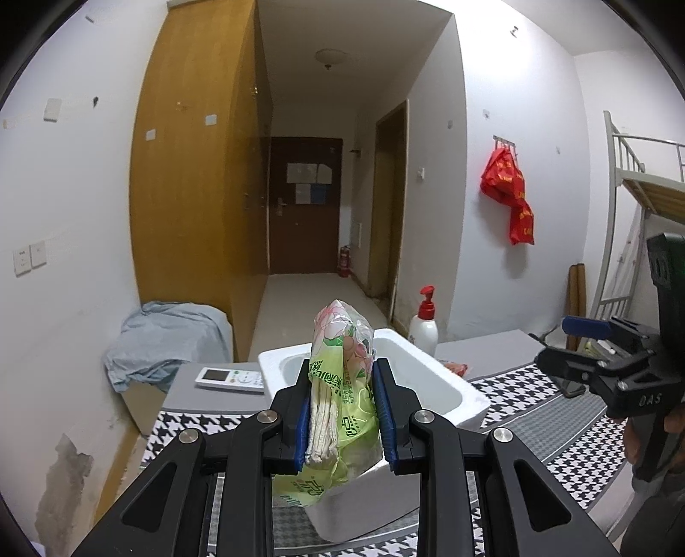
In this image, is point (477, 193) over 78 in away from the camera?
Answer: Nope.
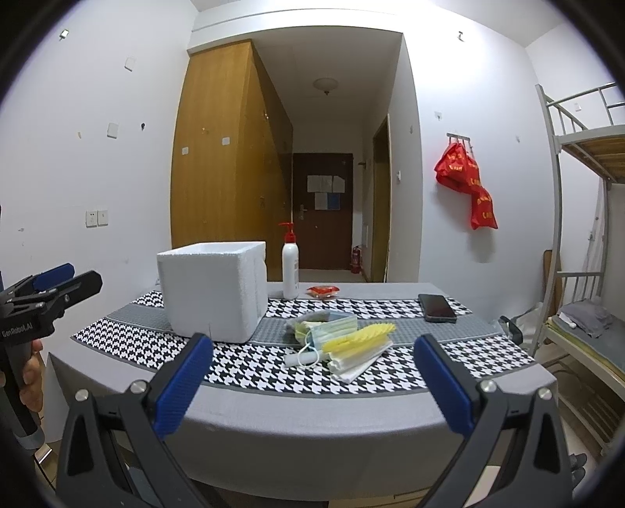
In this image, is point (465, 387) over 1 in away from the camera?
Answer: Yep.
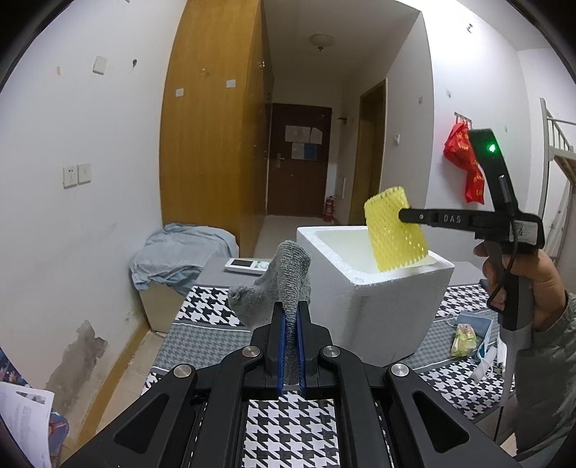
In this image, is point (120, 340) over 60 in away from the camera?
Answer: Nope.
